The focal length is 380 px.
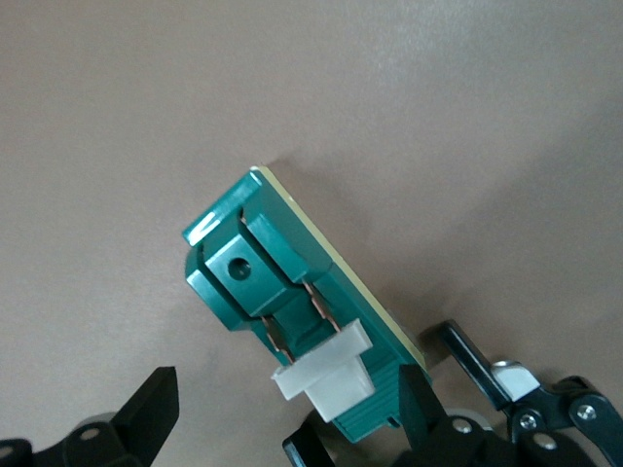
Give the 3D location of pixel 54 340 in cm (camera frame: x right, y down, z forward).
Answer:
(-14.6, 5.9, 21.1)

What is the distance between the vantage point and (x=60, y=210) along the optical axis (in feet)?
0.643

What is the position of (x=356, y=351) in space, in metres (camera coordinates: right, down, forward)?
(0.016, 0.043, 0.138)

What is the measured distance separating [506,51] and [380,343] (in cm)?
13.1

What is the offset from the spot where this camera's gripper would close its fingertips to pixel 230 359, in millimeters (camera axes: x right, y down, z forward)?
(-33, 6, 33)

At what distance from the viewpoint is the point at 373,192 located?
17.2 cm

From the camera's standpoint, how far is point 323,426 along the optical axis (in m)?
0.196

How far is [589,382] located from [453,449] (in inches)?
4.13

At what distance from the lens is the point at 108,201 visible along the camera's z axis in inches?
7.54

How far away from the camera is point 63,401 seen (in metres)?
0.218

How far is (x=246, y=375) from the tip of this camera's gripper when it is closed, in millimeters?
44

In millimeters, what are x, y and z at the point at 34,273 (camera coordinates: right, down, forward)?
(-153, 21, 205)

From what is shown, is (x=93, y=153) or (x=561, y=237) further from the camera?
(x=93, y=153)

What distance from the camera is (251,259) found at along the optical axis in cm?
13.4

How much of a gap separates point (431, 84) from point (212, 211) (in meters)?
0.108

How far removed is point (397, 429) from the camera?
0.190 meters

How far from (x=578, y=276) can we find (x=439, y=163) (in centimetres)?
8.0

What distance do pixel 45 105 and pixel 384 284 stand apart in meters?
0.191

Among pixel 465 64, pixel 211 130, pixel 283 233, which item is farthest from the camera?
pixel 211 130

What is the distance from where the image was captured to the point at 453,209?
0.553 feet

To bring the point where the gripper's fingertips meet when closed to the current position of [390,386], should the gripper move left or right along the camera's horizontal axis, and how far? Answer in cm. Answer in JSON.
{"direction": "right", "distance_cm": 4.2}

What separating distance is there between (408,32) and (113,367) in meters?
0.226

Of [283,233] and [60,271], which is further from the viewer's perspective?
[60,271]

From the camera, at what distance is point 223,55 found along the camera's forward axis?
17.1 centimetres

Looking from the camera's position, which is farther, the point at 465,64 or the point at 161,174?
the point at 161,174

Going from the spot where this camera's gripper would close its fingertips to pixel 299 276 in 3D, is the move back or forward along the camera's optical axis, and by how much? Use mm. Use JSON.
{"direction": "back", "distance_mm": 29}

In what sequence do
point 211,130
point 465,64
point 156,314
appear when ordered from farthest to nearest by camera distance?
point 156,314 → point 211,130 → point 465,64
